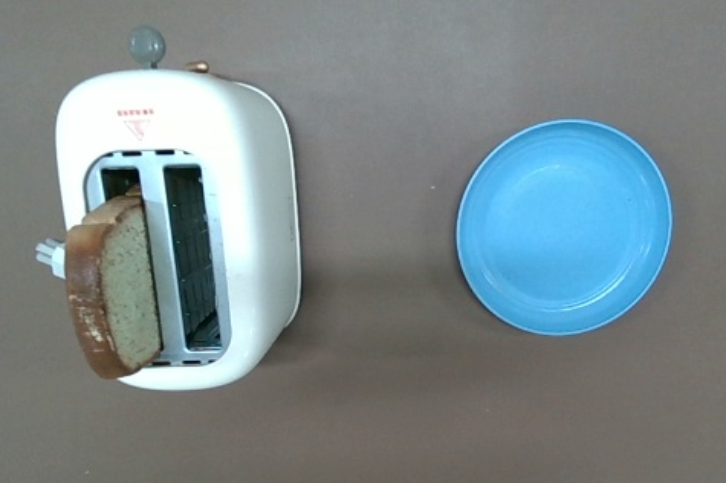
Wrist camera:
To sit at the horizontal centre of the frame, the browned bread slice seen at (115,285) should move right.
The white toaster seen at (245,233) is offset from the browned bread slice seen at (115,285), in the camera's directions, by 65 mm to the right, 37 mm up and 50 mm forward.
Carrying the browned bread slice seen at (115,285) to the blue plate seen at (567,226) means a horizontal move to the right in the frame.
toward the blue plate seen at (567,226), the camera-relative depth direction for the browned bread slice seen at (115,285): farther
